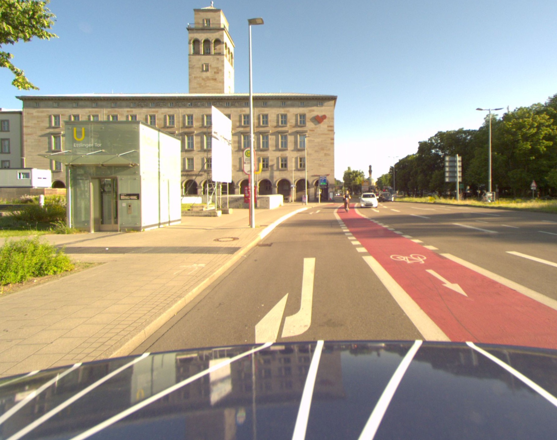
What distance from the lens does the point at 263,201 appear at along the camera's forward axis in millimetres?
28267

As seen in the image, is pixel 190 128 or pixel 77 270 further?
pixel 190 128

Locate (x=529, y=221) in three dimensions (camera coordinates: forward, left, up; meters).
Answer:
(12.05, -11.79, -0.12)

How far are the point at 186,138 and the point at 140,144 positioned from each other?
48725 millimetres

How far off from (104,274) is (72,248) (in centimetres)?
374

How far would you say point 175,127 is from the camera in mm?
57400

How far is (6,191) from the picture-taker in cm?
4878

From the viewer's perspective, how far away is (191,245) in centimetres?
949

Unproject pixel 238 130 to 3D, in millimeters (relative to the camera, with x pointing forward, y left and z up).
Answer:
(55945, 7170, 17084)

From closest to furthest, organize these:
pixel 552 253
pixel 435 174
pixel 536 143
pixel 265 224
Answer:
pixel 552 253 < pixel 265 224 < pixel 536 143 < pixel 435 174

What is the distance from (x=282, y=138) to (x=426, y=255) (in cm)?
5687

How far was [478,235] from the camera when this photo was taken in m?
9.37

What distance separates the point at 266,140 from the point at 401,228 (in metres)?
46.8

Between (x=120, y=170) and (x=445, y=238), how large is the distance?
12.1 m

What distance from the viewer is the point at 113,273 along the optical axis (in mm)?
6678

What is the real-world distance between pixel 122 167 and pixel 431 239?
37.7 feet

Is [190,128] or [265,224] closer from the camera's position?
[265,224]

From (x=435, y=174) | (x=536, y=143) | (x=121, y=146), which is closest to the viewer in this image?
(x=121, y=146)

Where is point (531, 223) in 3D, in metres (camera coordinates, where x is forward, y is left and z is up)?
(11.30, -11.13, -0.22)

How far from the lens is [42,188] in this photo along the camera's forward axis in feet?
158

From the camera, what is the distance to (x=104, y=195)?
13045 millimetres

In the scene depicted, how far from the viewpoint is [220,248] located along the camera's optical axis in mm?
8785

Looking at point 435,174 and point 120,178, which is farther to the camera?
point 435,174
